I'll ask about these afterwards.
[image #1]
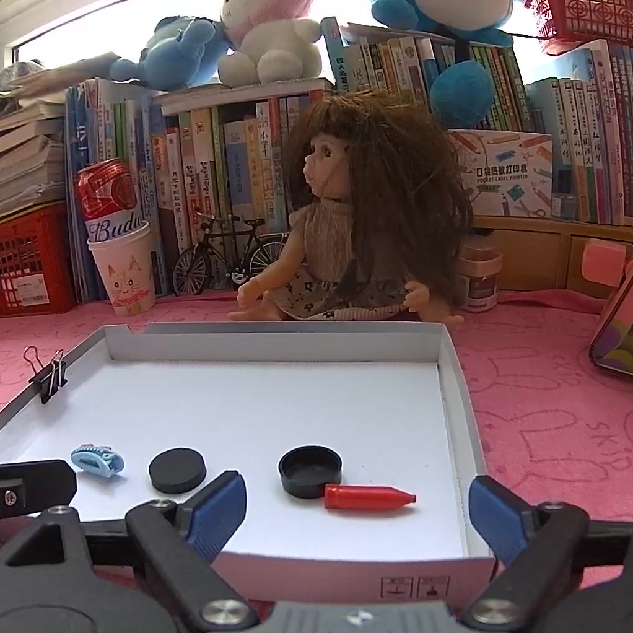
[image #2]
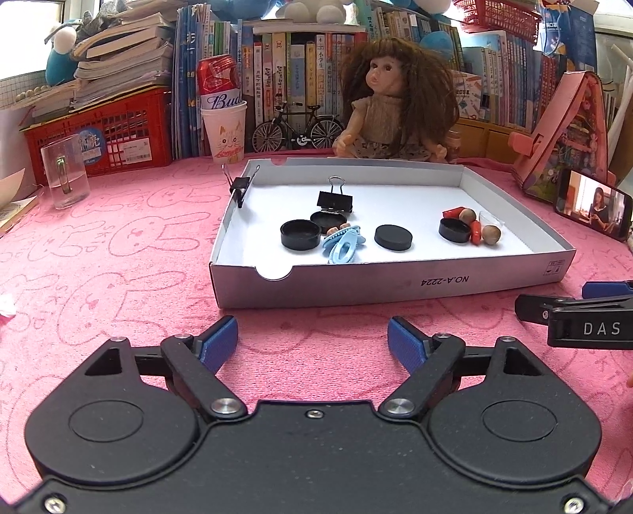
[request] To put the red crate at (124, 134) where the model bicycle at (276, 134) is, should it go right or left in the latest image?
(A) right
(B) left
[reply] A
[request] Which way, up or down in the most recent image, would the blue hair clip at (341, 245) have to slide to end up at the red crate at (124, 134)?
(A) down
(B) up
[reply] B
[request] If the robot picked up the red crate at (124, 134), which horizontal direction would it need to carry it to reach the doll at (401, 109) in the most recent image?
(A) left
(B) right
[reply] B
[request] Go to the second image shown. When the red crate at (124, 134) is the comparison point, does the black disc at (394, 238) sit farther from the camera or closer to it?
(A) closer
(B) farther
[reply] A
